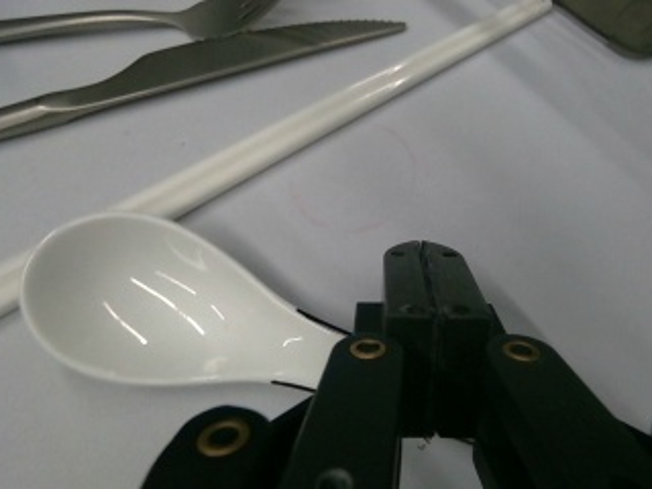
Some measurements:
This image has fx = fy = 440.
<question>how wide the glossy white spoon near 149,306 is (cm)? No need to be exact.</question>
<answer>~4 centimetres</answer>
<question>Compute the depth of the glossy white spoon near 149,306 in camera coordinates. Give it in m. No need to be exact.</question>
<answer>~0.10 metres</answer>
